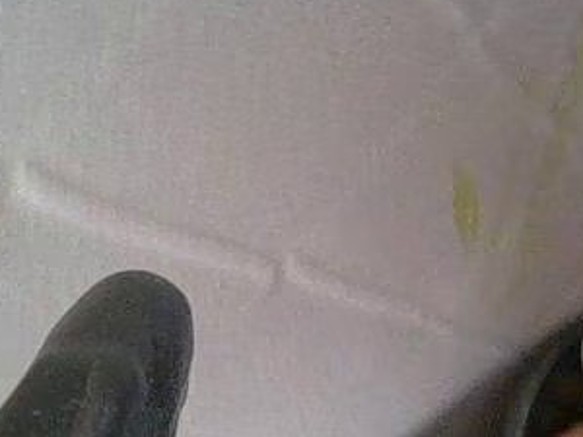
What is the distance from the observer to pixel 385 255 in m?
0.371

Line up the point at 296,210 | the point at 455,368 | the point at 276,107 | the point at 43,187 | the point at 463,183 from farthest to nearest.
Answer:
the point at 455,368 > the point at 463,183 > the point at 296,210 > the point at 276,107 > the point at 43,187

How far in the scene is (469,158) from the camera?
36.2 centimetres

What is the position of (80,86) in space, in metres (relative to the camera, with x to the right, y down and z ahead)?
(-0.062, -0.038, 0.237)

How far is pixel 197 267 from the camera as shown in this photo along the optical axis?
1.013ft

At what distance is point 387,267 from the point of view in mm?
376

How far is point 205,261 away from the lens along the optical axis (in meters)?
0.308

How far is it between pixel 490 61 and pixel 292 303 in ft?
0.445

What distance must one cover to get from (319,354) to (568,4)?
197 millimetres

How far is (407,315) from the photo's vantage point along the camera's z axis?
405mm

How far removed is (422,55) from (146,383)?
0.826ft

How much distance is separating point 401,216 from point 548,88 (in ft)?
0.299

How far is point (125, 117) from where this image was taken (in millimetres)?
251

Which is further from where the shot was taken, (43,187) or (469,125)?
(469,125)

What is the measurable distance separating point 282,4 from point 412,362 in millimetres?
237

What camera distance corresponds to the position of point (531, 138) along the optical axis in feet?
1.242

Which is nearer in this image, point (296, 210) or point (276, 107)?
point (276, 107)

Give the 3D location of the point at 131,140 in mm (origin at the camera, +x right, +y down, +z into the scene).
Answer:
(-51, -24, 258)

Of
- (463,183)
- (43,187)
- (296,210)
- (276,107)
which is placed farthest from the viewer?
(463,183)

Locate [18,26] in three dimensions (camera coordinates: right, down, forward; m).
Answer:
(-0.072, -0.050, 0.216)

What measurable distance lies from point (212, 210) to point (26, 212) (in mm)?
70

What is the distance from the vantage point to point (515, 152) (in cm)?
37.8

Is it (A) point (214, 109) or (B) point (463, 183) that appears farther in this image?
(B) point (463, 183)
